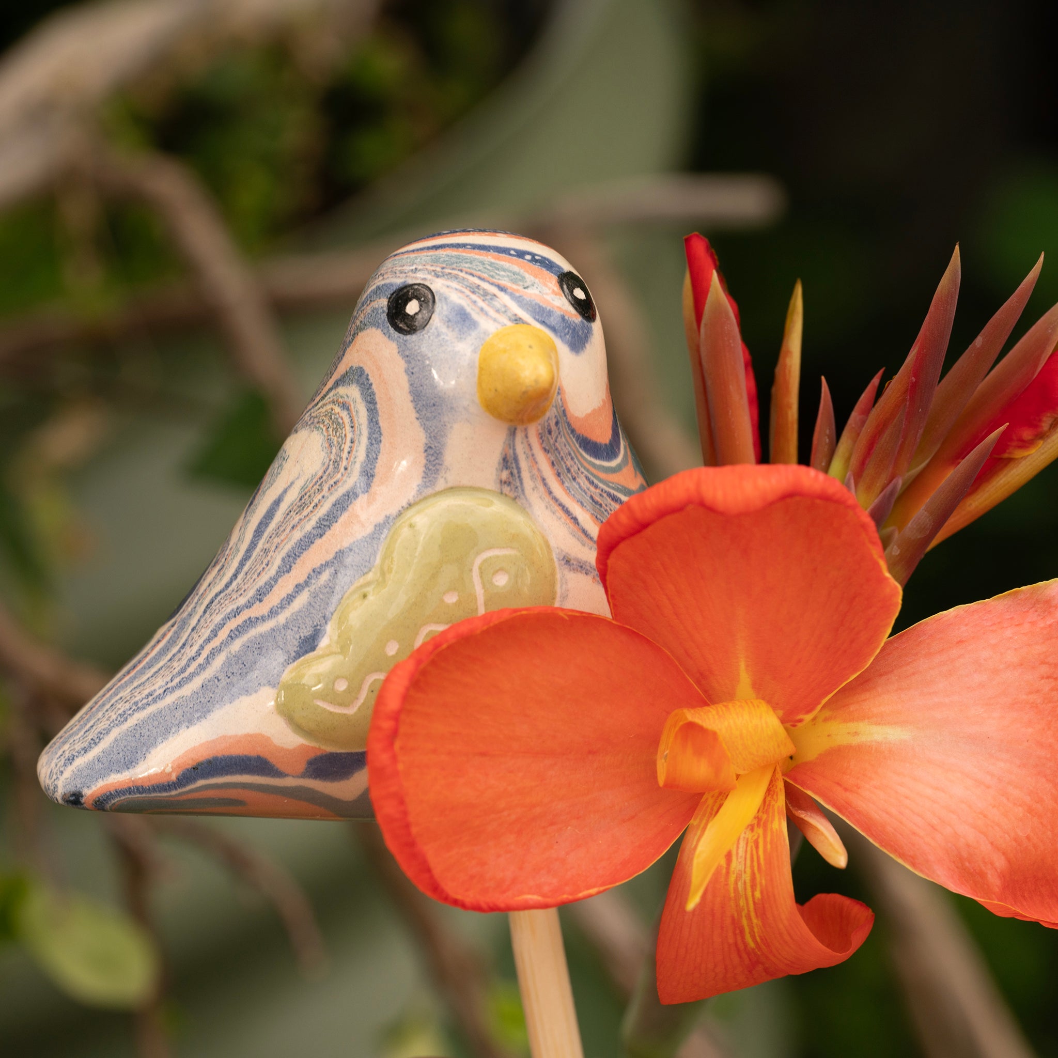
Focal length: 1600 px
Q1. what's the real distance the orange petal @ (526, 760) to the ceramic bird figurine @ (372, 540)
[metres] Leave out the unit.
A1. 0.039

Q2. In the real world, how wide is the ceramic bird figurine? [metres] Leave out the unit.
A2. 0.050

Q3. Find the true width of the orange petal @ (526, 760). [metres] Leave out the unit.
A3. 0.042

Q4. Say the depth of the orange petal @ (526, 760). [metres] Leave out the unit.
A4. 0.201

